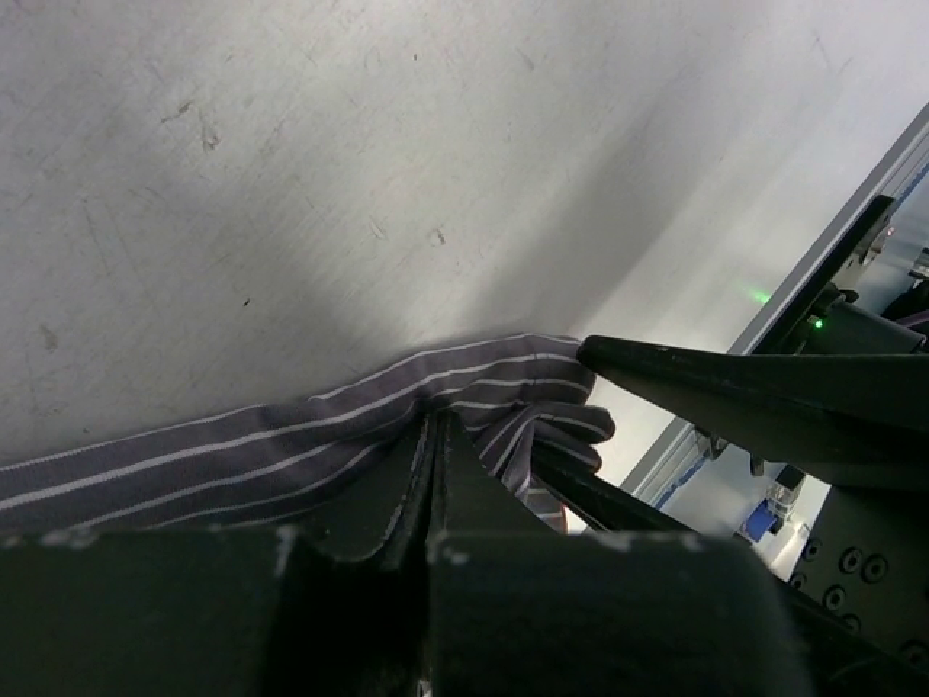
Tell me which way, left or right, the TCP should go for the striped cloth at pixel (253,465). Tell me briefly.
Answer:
Should be left.
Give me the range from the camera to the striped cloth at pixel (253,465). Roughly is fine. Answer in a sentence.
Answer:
The depth is 4 inches.
